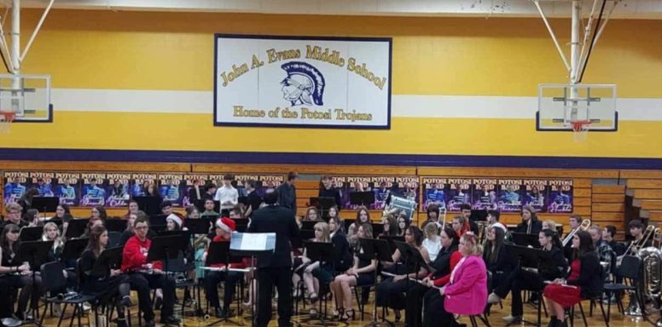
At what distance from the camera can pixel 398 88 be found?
1971 centimetres

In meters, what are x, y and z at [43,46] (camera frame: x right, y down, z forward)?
(-7.31, -2.99, 19.54)

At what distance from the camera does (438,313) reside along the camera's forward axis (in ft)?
30.8

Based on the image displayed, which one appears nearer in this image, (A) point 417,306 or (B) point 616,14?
(A) point 417,306

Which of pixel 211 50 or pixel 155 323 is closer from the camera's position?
pixel 155 323

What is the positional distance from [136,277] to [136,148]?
33.4 ft

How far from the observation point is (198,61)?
64.5ft

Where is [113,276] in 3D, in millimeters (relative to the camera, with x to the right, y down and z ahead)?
(-2766, 1435, 9666)

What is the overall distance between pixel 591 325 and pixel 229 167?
1097cm

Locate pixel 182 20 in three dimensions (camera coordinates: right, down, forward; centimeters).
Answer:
(-382, -369, 1964)

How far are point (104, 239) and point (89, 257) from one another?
1.04ft

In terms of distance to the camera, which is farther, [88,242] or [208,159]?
[208,159]

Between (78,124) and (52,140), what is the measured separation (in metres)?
0.78

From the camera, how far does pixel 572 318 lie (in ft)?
33.9

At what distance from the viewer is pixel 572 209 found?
19.4m

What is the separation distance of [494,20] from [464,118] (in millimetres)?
2652

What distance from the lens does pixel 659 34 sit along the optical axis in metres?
19.8

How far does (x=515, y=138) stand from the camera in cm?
1974

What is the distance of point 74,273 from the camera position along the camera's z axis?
1065cm

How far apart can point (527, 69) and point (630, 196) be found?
164 inches

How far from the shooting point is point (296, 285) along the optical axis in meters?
11.8
